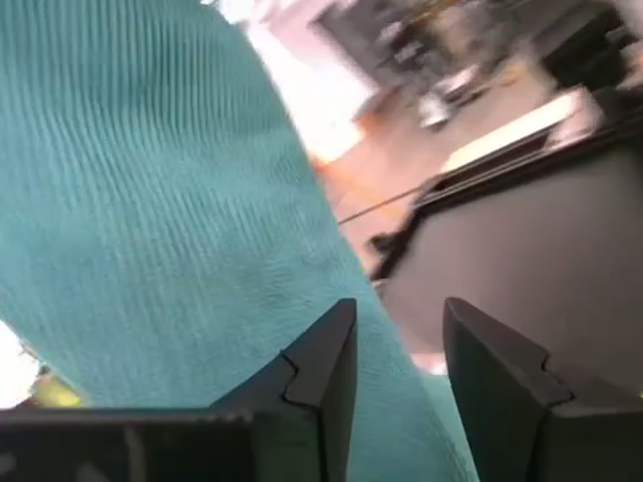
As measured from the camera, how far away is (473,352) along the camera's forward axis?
8.1 cm

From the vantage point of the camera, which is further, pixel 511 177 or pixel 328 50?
pixel 328 50

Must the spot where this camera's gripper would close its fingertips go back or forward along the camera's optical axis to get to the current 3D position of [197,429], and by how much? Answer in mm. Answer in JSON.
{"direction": "back", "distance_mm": 72}

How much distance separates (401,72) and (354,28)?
0.649 m

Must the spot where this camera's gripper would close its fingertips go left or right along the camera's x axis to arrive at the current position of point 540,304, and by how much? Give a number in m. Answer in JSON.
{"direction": "right", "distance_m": 0.178}

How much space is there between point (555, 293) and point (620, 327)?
3.09 inches

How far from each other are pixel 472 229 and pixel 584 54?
0.246m

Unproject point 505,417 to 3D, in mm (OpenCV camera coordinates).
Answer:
(30, 29, 68)

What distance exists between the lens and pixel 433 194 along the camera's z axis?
0.738 meters

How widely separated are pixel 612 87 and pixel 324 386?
0.516 m

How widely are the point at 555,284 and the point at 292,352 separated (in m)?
0.372

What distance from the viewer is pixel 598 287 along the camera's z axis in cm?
33.3

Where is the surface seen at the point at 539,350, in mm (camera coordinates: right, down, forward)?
(38, 19, 73)

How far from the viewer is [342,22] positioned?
442.8 centimetres

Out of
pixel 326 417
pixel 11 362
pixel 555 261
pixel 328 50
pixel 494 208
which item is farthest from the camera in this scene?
pixel 328 50

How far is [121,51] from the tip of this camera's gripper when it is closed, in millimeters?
97

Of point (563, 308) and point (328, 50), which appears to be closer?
point (563, 308)

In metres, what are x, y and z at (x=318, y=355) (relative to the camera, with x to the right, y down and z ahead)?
(0.000, 0.020, 0.074)

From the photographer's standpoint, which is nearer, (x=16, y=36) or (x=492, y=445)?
(x=492, y=445)

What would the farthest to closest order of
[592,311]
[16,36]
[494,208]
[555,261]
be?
1. [494,208]
2. [555,261]
3. [592,311]
4. [16,36]

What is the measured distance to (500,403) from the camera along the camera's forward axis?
7.0cm

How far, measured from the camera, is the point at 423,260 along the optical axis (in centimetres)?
64.0

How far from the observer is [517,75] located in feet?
11.283

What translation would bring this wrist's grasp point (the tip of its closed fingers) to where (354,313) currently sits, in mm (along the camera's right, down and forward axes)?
(-13, -4, -13)

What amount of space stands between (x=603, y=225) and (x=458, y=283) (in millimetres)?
180

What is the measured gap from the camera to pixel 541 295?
0.381 m

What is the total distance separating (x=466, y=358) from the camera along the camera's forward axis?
8.5 cm
